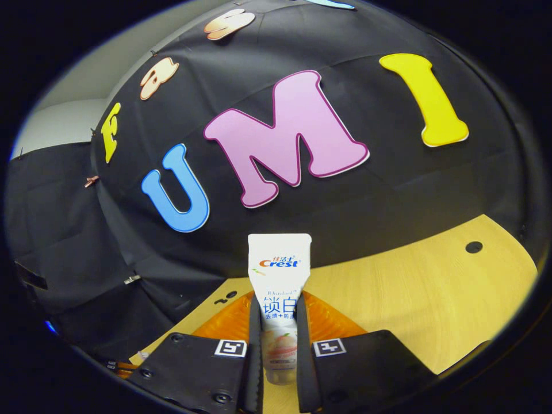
Please tell me whether the white toothpaste tube at (279, 276) or the spot at (233, 273) is farther from the camera.
A. the spot at (233, 273)
B. the white toothpaste tube at (279, 276)
A
Would you say the spot at (234, 150) or the spot at (209, 335) is farther from the camera?
A. the spot at (209, 335)
B. the spot at (234, 150)
B
Give me the range from the camera to the spot at (333, 151).
A. 209 mm
B. 394 mm
C. 742 mm
B
In this picture, how far from the camera is the spot at (176, 125)?
A. 244 mm
B. 477 mm
B
